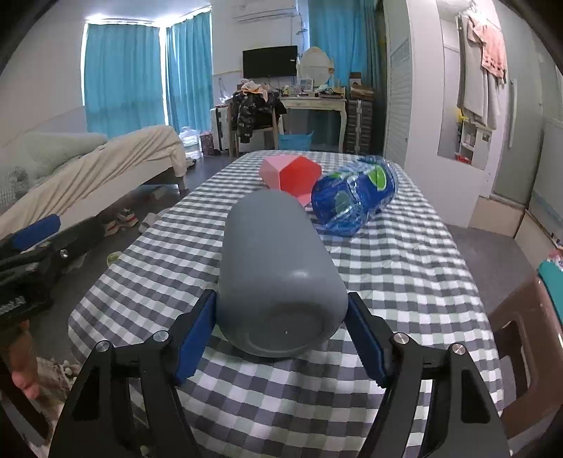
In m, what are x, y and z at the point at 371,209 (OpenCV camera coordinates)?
(0.093, -0.027, 0.208)

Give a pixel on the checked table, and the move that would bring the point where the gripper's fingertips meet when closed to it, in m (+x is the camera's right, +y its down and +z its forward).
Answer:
[405, 275], offset (0.112, -0.001, 0.043)

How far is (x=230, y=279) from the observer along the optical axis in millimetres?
98

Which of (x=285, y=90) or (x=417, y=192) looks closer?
(x=417, y=192)

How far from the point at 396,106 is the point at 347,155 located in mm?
1290

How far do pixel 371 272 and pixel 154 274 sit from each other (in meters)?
0.208

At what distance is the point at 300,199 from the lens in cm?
28.6

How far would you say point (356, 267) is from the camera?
0.626 ft

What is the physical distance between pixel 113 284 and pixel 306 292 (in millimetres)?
206

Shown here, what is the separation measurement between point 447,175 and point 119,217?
7.158ft

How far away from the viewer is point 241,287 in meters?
0.091

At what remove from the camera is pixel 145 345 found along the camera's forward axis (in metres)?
0.063

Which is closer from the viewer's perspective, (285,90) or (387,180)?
(387,180)

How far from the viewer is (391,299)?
15.3 centimetres

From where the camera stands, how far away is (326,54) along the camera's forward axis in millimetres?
1869

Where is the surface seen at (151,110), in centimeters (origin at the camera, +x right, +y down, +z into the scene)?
(-208.2, -201.9, 259.5)

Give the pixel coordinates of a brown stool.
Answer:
(521, 338)

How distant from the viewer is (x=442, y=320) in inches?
5.09

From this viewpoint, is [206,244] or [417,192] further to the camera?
[417,192]

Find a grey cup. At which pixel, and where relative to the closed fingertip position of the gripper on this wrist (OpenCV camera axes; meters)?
(278, 268), offset (-0.002, -0.023, -0.038)
